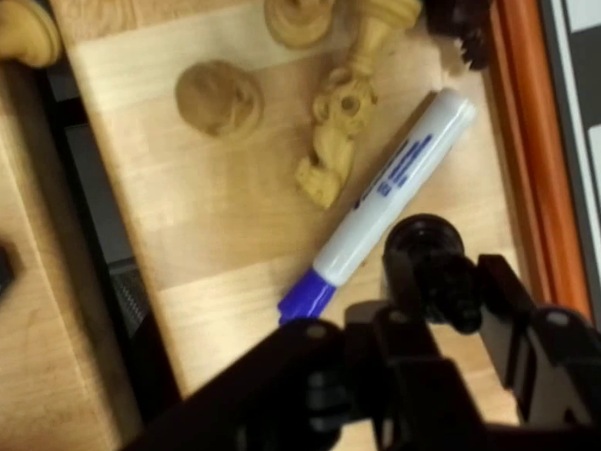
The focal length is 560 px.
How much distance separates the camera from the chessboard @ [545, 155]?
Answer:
0.226 m
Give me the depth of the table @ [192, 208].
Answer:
0.246 m
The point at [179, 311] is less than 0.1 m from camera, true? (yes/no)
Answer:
No
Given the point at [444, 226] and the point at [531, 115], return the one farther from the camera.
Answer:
The point at [531, 115]
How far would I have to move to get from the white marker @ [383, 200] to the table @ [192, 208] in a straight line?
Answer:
0.082 m
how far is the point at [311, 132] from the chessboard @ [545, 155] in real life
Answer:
0.098 m
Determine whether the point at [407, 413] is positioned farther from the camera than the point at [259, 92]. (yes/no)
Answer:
No
